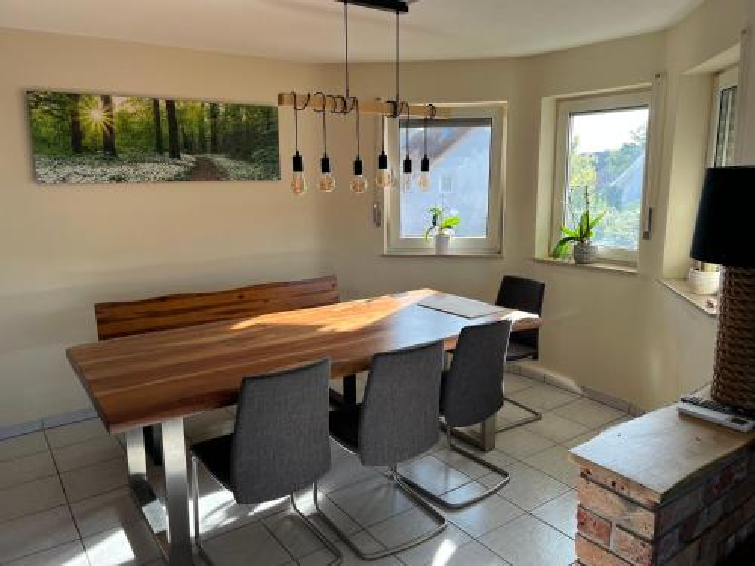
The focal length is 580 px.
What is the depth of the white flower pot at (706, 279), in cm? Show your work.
Opposite edges: (687, 281), (720, 281)
Actual size ~ 16.6 cm
Size in pixels = 720 - 687 = 33 px
Distance = focal length * actual size / size in pixels = 580 * 16.6 / 33 = 291.8 cm
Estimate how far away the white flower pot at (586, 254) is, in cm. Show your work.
Opposite edges: (572, 252), (597, 252)
Actual size ~ 16.3 cm
Size in pixels = 597 - 572 = 25 px
Distance = focal length * actual size / size in pixels = 580 * 16.3 / 25 = 378.2 cm
